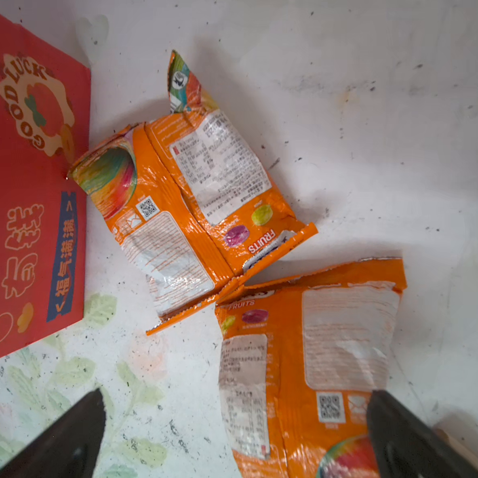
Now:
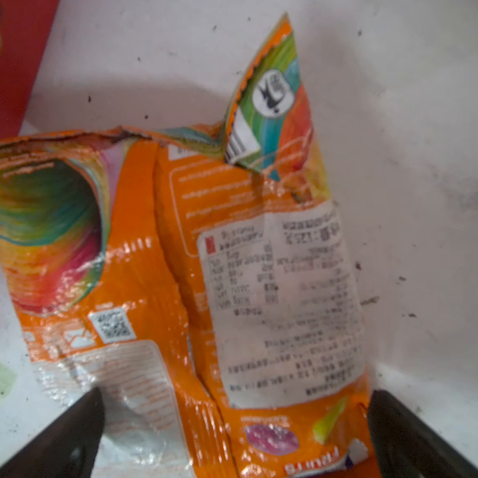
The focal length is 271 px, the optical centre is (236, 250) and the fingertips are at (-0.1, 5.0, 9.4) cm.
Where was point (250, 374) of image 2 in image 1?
[213, 204]
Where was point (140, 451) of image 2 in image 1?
[177, 272]
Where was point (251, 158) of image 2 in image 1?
[179, 107]
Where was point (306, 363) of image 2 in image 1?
[238, 189]
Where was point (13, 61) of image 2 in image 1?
[80, 125]
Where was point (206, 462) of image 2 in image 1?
[210, 263]
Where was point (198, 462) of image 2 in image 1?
[206, 265]
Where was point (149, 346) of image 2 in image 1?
[166, 214]
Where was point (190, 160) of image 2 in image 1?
[157, 119]
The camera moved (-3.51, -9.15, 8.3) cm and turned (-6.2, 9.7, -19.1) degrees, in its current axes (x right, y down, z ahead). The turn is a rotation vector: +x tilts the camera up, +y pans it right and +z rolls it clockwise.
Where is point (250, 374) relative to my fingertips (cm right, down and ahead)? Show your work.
Same point in image 1: (213, 204)
Lens distortion: small
Corrected for the turn = (213, 204) rotated by (6.2, -9.7, 19.1) degrees = (188, 159)
Shift in y = 159 - 374 = -215 px
Pixels from centre = 159 - 250 = -91 px
Depth = (focal length * move down - pixels from centre * move ahead) / shift = (271 * (-9.15) - (-91) * 8.3) / (-215) = (-2479.65 - (-755.3)) / (-215) = -1724.35 / (-215) = 8.0 cm
Right of the camera ≈ 0.4 cm
Down from the camera ≈ 3.4 cm
From the fingertips = (right, down, depth) - fingertips = (0.4, 3.4, 8.0) - (-0.1, 5.0, 9.4) = (0.5, -1.6, -1.4) cm
Between the fingers? no
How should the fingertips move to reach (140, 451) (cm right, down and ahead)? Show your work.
Same point in image 1: (177, 272)
Lens distortion: small
Corrected for the turn = (177, 272) rotated by (6.2, -9.7, 19.1) degrees = (128, 214)
Shift in y = 214 - 451 = -237 px
Pixels from centre = 214 - 250 = -36 px
Depth = (focal length * move down - pixels from centre * move ahead) / shift = (271 * (-9.15) - (-36) * 8.3) / (-237) = (-2479.65 - (-298.8)) / (-237) = -2180.85 / (-237) = 9.2 cm
Right of the camera ≈ -3.2 cm
Down from the camera ≈ 6.4 cm
From the fingertips = (right, down, depth) - fingertips = (-3.2, 6.4, 9.2) - (-0.1, 5.0, 9.4) = (-3.1, 1.4, -0.2) cm
Between the fingers? maybe
